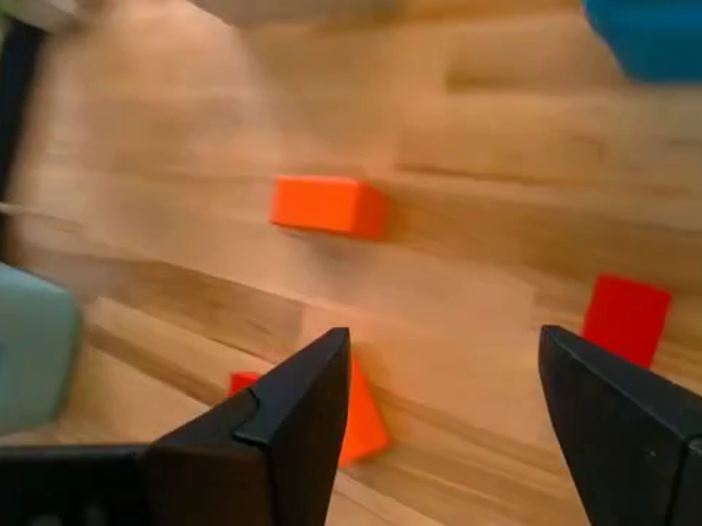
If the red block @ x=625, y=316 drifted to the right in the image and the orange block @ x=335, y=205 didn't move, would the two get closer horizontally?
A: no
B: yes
A: no
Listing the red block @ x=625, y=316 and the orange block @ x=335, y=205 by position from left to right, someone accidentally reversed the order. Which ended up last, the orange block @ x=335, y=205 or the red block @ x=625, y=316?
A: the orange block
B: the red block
A: the orange block
